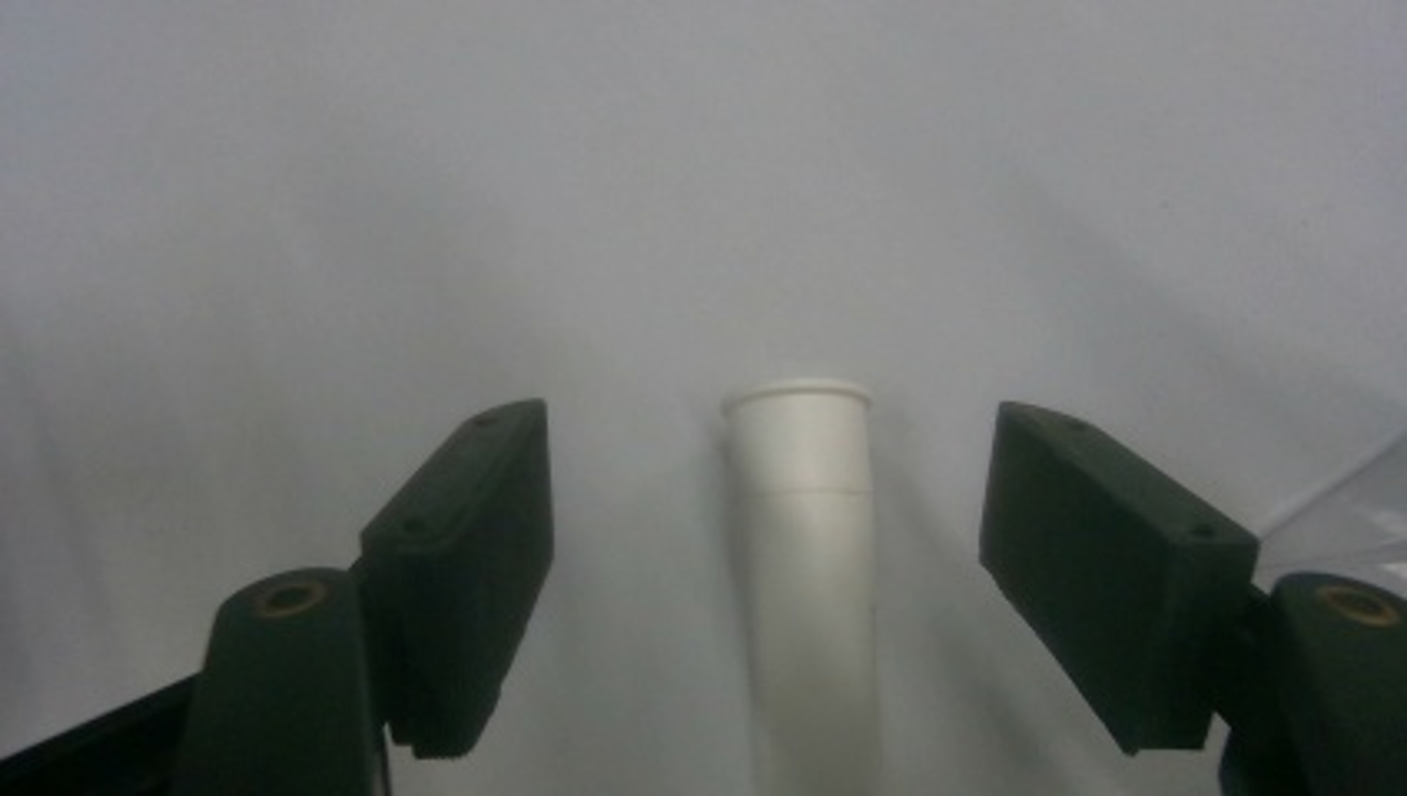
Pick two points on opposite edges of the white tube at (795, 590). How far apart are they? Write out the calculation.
True size ≈ 2.1 cm
Edge pixels: (742, 593), (874, 586)
Size in pixels = √((874 − 742)² + (593 − 586)²) = 132 px
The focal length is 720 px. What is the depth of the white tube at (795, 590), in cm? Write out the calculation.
Depth = focal length × true size ÷ size in pixels = 720 × 2.1 ÷ 132 = 11.5 cm
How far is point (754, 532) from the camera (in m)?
0.116
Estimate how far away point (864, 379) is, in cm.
14.2
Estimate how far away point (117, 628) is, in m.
0.147
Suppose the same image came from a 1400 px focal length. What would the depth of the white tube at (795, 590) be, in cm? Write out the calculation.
Depth = focal length × true size ÷ size in pixels = 1400 × 2.1 ÷ 132 = 22.3 cm
